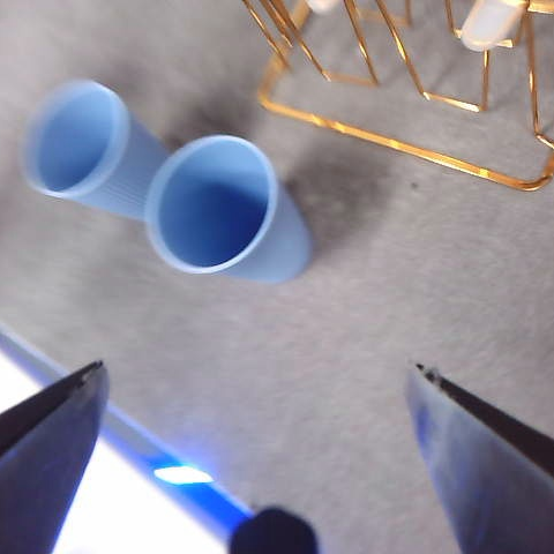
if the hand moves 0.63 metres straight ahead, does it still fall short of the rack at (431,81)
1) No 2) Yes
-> 1)
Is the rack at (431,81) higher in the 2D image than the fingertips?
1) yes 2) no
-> 1)
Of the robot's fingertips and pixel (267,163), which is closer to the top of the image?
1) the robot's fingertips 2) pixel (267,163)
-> 2)
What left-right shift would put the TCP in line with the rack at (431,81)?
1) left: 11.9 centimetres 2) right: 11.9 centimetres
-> 2)
